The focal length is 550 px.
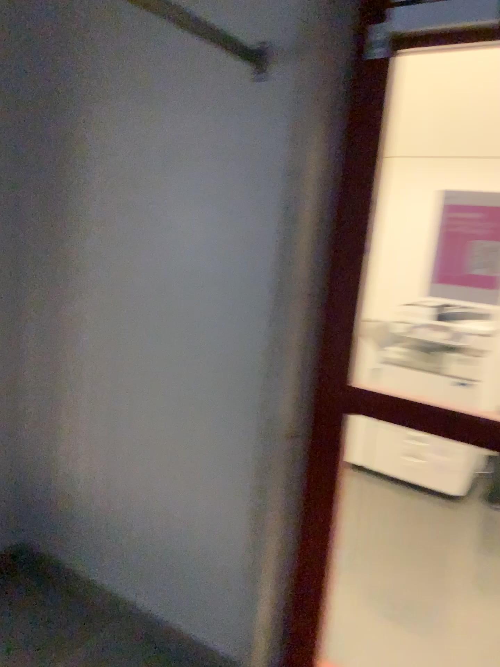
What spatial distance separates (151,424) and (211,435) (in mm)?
261

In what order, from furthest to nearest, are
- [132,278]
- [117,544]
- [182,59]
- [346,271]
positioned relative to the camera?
[117,544], [132,278], [182,59], [346,271]

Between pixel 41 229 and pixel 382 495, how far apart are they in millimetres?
2515

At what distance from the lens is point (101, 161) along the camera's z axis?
196 cm

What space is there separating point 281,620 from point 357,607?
23.9 inches

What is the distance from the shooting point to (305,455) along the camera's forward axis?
1.76m

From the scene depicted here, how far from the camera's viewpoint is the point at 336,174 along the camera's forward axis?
5.35ft

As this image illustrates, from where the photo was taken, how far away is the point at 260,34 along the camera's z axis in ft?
5.19

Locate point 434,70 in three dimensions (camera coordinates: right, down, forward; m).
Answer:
(1.31, -1.81, 3.90)

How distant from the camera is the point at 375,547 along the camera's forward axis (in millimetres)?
2826

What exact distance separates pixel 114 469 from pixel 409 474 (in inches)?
82.6

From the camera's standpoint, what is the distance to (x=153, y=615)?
2049mm

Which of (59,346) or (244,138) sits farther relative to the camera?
(59,346)

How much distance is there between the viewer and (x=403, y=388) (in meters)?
3.42

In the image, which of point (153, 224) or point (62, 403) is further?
point (62, 403)

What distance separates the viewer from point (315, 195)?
5.40 feet

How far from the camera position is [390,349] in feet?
11.8

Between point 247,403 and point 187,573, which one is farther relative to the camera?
point 187,573

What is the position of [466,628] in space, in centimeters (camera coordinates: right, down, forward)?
(90, 125, 229)

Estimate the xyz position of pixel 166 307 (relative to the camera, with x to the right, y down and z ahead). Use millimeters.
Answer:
(-279, -63, 1872)

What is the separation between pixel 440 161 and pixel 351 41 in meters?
2.62

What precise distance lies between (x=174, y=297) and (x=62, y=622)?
1.33 metres

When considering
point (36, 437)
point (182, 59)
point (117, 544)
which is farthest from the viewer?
point (36, 437)
